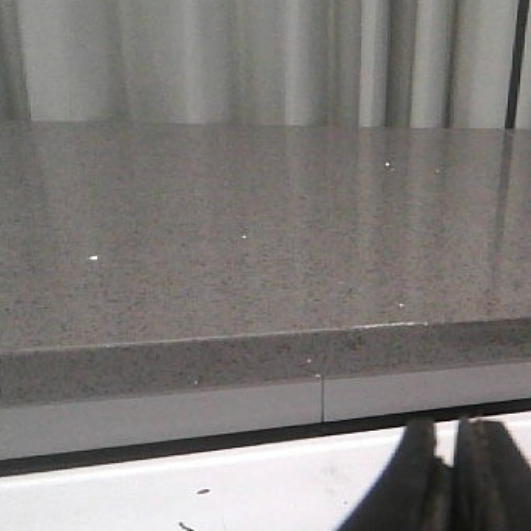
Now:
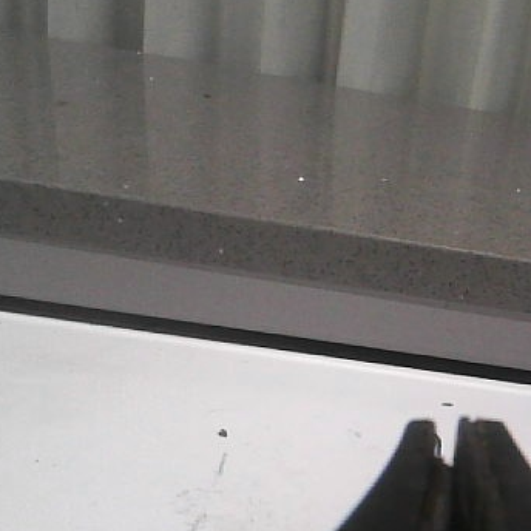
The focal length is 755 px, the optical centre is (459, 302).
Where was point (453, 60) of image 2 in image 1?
[160, 74]
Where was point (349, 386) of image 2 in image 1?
[98, 500]
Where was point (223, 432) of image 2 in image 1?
out of view
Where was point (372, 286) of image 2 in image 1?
[100, 393]
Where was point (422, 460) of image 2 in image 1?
on the gripper
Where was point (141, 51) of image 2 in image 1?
out of view
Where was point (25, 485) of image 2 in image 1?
out of view
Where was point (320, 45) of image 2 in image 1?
[3, 76]
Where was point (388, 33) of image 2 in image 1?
[79, 55]
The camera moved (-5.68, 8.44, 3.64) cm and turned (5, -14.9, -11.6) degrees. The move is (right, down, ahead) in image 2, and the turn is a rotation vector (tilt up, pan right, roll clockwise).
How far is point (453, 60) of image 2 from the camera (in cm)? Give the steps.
Match in image 1: (160, 74)
Lens distortion: small
With the camera's turn undone = (160, 74) rotated by (-5, 14.9, 11.6) degrees = (414, 123)
Parallax in y = 123 - 60 = 63 px
Pixels from centre = 123 - 302 = -179 px
Depth = (focal length * move down - pixels from centre * move ahead) / parallax = (755 * 8.44 - (-179) * 3.64) / 63 = (6372.2 - (-651.56)) / 63 = 7023.76 / 63 = 111.5 cm
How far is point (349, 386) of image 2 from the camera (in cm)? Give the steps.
Match in image 1: (98, 500)
Lens distortion: small
With the camera's turn undone = (98, 500) rotated by (-5, 14.9, 11.6) degrees = (275, 498)
Parallax in y = 498 - 386 = 112 px
Pixels from centre = 498 - 302 = 196 px
Depth = (focal length * move down - pixels from centre * move ahead) / parallax = (755 * 8.44 - 196 * 3.64) / 112 = (6372.2 - 713.44) / 112 = 5658.76 / 112 = 50.5 cm
